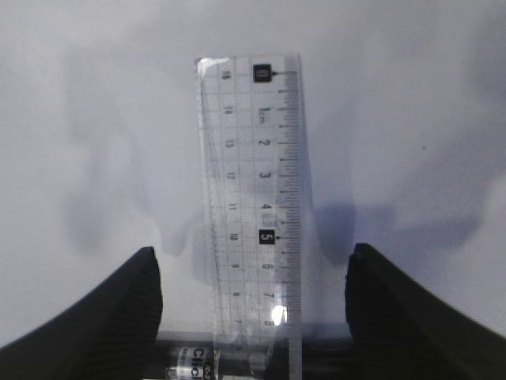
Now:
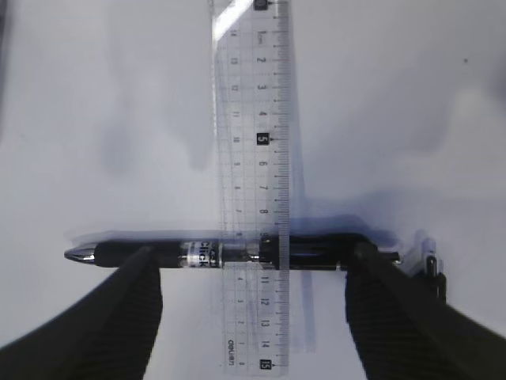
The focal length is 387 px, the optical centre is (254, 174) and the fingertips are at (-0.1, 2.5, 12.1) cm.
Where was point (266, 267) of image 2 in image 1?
out of view
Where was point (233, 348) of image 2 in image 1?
out of view
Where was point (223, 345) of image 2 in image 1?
out of view
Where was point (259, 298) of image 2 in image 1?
out of view
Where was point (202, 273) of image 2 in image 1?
out of view
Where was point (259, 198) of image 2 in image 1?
[263, 307]
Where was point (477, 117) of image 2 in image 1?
out of view
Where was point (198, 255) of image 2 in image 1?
[189, 368]
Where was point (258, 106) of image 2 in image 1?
[261, 198]
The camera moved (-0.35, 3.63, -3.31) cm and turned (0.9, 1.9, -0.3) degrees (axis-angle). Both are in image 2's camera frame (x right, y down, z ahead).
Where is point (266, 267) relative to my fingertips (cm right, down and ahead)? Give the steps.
Match in image 1: out of view, so can't triangulate
Depth ≈ 16.8 cm
Right of the camera = (x − centre x) × depth / focal length = (266 − 254) × 16.8 / 387 = 0.5 cm
Down from the camera = (y − centre y) × depth / focal length = (267 − 174) × 16.8 / 387 = 4.0 cm
Offset = (right, down, depth) − fingertips = (0.5, 4.0, 16.8) − (-0.1, 2.5, 12.1) = (0.6, 1.5, 4.7) cm
Would the fingertips close on that exact spot? no
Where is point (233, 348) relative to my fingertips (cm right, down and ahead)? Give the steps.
Match in image 1: out of view, so can't triangulate
Depth ≈ 17.6 cm
Right of the camera = (x − centre x) × depth / focal length = (233 − 254) × 17.6 / 387 = -1.0 cm
Down from the camera = (y − centre y) × depth / focal length = (348 − 174) × 17.6 / 387 = 7.9 cm
Offset = (right, down, depth) − fingertips = (-1.0, 7.9, 17.6) − (-0.1, 2.5, 12.1) = (-0.9, 5.4, 5.5) cm
Would the fingertips close on that exact spot? no
